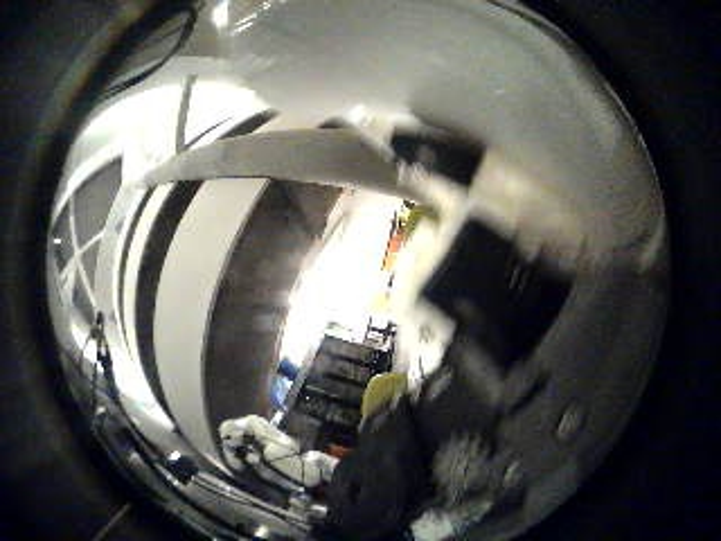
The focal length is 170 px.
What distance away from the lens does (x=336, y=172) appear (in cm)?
154.3

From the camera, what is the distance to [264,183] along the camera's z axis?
5.505 ft

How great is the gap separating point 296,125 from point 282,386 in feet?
17.059

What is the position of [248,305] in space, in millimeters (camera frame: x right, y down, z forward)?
(-1413, 492, 1935)

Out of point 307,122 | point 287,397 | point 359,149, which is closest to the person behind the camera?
point 359,149

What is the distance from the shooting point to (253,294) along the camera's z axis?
77.84 inches

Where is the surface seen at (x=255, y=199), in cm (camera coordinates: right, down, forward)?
(-112.7, -73.4, 161.4)

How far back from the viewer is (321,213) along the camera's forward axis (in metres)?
2.993

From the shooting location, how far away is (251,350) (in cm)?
212.1

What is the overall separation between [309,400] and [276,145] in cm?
441.7

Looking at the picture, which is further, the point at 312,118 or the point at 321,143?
the point at 312,118

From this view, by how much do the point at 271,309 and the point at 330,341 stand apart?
78.88 inches

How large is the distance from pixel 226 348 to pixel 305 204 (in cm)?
228.6

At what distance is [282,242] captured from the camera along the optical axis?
7.461 feet

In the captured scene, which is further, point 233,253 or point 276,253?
point 276,253

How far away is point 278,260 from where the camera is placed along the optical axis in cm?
230.0

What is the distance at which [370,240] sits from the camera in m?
5.095

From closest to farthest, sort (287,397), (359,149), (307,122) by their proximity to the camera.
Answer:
1. (359,149)
2. (307,122)
3. (287,397)

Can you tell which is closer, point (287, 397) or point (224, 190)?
point (224, 190)

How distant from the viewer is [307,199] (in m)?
2.491

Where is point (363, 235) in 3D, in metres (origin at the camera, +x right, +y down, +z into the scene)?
(0.132, -0.948, 5.119)

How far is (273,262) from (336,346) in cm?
266.2

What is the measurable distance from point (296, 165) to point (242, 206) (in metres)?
0.740
